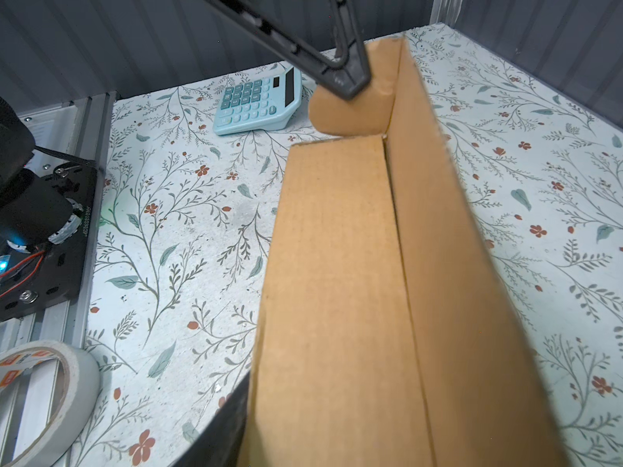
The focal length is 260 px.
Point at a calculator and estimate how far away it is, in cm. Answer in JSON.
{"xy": [259, 104], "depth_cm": 41.2}
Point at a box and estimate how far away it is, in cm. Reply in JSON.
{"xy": [394, 375], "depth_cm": 6.6}
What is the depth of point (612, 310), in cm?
24.2
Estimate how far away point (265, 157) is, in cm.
37.6
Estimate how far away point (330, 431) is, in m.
0.06
